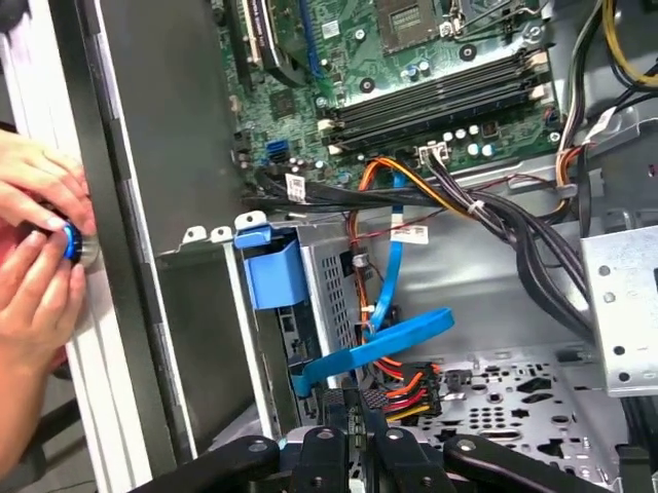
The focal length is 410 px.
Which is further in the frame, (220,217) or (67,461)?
(67,461)

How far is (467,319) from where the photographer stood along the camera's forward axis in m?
0.323

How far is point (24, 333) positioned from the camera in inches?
15.82

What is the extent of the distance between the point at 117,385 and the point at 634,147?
19.85 inches

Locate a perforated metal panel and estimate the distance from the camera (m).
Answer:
[514,394], 0.257 m

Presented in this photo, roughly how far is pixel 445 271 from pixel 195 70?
0.823 feet

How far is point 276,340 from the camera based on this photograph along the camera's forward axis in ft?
0.677

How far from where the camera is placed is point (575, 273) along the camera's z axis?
0.651 ft

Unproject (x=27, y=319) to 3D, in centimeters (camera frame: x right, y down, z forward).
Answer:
(-29.3, 6.8, 39.5)

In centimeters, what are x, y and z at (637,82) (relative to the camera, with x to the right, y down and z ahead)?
(18.0, -9.7, 23.3)

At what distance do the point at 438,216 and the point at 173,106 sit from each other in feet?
0.688

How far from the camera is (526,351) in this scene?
309 mm

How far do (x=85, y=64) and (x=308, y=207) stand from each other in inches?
5.77

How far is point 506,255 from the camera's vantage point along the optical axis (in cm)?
30.9

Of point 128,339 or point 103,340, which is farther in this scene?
point 103,340

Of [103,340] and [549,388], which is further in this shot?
[103,340]

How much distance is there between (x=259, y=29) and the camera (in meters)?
0.265

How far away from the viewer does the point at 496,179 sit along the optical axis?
0.969ft
